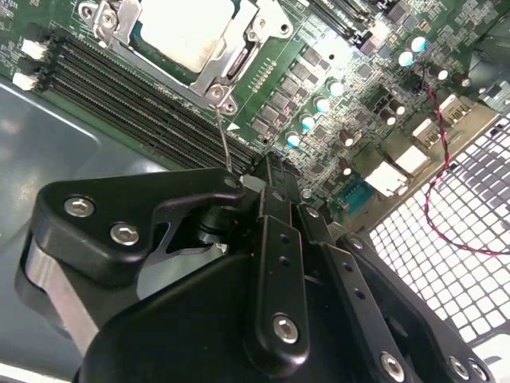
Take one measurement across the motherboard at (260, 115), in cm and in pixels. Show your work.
Real size: about 24.9 cm
Edges: (74, 115), (496, 115)
Apparent size = 496 - 74 = 422 px
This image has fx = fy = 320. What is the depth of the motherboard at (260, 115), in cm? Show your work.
Depth = focal length * real size / apparent size = 320 * 24.9 / 422 = 18.9 cm
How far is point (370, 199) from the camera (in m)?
0.222
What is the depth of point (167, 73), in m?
0.187
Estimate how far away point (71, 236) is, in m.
0.064
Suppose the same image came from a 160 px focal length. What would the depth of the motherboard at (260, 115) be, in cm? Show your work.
Depth = focal length * real size / apparent size = 160 * 24.9 / 422 = 9.4 cm
